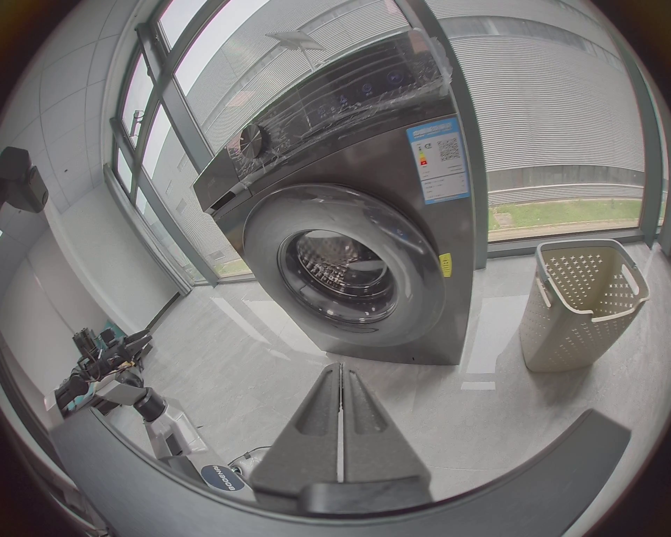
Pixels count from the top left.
Query: Please report the distance between the lens and the spot at pixel 173,211.
1) 3458 mm 2) 922 mm 3) 1785 mm 4) 476 mm
Result: 3) 1785 mm
Query: Please report the distance between the lens and the spot at pixel 446,270.
1) 304 mm 2) 449 mm
Result: 1) 304 mm
Query: Please report the distance between the lens and the spot at pixel 207,189.
1) 224 mm 2) 374 mm 3) 623 mm
Result: 2) 374 mm
